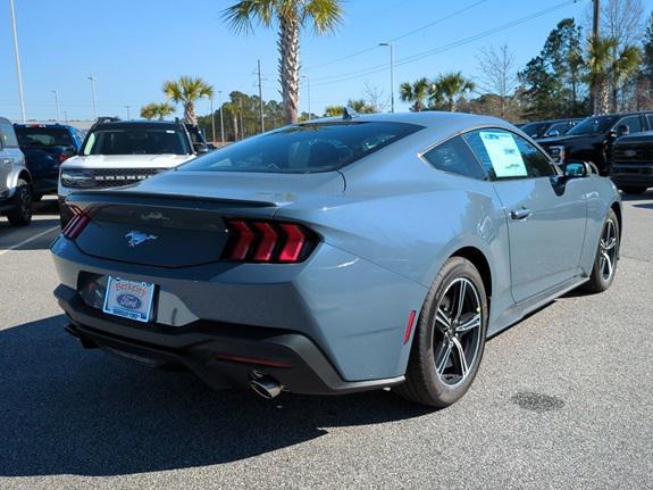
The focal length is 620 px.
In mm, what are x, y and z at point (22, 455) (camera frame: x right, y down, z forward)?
(-1395, 963, 2832)

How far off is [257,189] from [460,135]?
1.46 m

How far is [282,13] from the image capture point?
49.9 feet

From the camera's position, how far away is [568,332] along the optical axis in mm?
4440

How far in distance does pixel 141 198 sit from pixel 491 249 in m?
1.89

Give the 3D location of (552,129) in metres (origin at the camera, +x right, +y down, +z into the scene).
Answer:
(8.07, -4.13, 21.93)

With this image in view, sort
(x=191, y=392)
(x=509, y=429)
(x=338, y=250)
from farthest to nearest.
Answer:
(x=191, y=392) > (x=509, y=429) > (x=338, y=250)

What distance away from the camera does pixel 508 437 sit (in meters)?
2.91

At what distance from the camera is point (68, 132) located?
14688 millimetres

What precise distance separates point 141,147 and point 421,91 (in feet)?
130

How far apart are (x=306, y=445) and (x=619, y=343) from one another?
8.13 feet

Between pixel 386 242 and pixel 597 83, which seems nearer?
pixel 386 242

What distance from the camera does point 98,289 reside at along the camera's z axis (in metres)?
2.95

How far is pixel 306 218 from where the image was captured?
2.47 meters

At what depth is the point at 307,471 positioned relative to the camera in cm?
267

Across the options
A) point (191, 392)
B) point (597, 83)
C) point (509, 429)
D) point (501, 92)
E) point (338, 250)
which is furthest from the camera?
point (501, 92)

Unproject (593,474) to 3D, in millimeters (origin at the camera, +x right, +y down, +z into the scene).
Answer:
(1127, 969, 2569)

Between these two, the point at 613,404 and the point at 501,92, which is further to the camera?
the point at 501,92

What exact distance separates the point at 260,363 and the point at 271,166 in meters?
1.24

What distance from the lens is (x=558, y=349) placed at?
4094 millimetres

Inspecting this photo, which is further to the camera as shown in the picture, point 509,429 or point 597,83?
point 597,83

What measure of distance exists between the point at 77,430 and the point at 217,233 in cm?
131

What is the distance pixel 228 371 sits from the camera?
256cm
